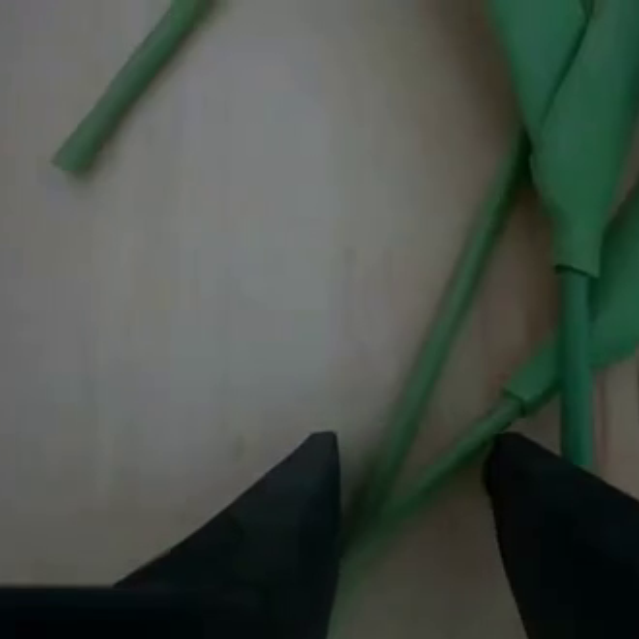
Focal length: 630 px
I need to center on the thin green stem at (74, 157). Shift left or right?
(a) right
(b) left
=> b
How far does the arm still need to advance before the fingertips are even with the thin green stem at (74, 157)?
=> 2.2 cm
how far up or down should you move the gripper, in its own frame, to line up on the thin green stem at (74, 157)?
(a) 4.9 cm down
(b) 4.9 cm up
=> b
